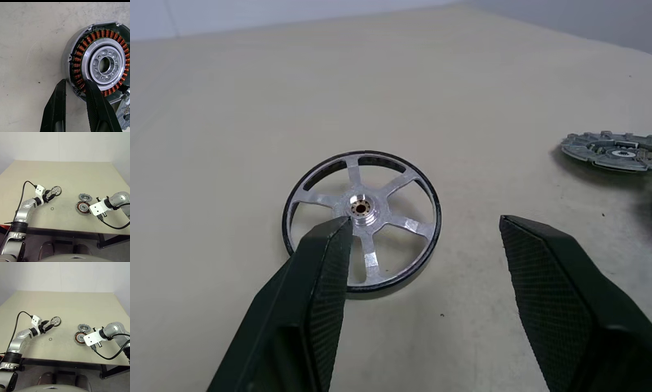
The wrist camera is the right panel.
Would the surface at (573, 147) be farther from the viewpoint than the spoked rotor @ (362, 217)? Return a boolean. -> true
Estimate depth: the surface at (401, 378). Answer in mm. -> 124 millimeters
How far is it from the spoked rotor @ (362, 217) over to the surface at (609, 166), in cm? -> 17.0 centimeters
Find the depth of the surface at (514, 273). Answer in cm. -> 9.7 centimeters
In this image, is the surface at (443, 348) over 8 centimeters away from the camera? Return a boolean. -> true
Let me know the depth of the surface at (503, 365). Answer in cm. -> 12.9 centimeters
